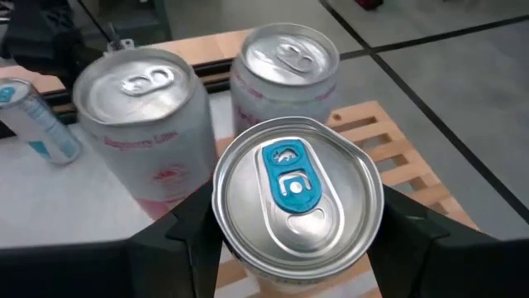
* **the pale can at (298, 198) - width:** 0.052 metres
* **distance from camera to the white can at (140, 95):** 0.122 metres
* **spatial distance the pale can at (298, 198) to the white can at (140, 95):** 0.088 metres
